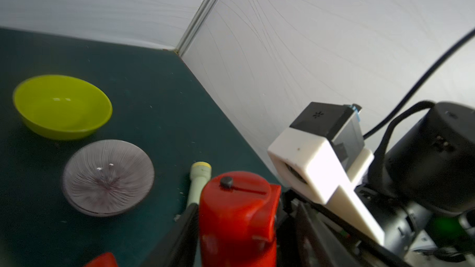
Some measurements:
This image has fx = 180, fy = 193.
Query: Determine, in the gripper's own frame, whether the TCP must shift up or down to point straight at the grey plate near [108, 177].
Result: down
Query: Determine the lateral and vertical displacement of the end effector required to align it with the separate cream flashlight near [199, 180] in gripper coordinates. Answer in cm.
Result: left: 10.6 and down: 21.0
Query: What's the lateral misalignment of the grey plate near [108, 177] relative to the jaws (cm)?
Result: left: 23.2
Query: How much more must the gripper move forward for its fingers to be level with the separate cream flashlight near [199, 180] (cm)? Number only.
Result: 22.3
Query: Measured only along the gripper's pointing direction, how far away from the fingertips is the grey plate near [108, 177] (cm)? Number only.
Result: 15.5
